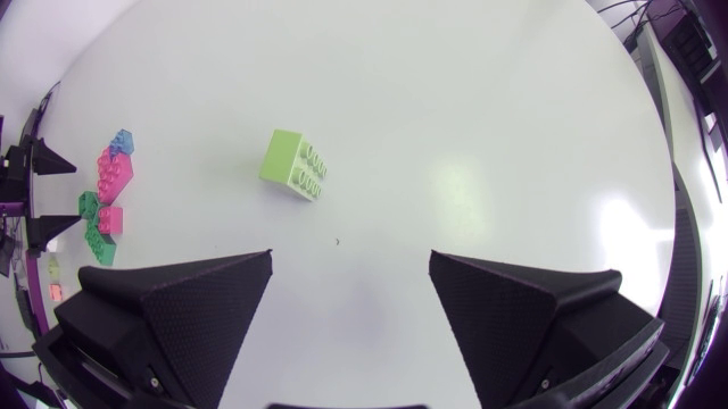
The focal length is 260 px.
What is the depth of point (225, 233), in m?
0.200
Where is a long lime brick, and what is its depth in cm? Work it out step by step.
Pixel: (296, 165)
Endpoints: (285, 187), (306, 141)
Apparent size = √((306 − 285)² + (187 − 141)²) = 51 px
Real size ≈ 2.9 cm
Depth = focal length × real size ÷ apparent size = 260 × 2.9 ÷ 51 = 14.8 cm
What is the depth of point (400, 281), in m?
0.183
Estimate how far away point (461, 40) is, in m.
0.218
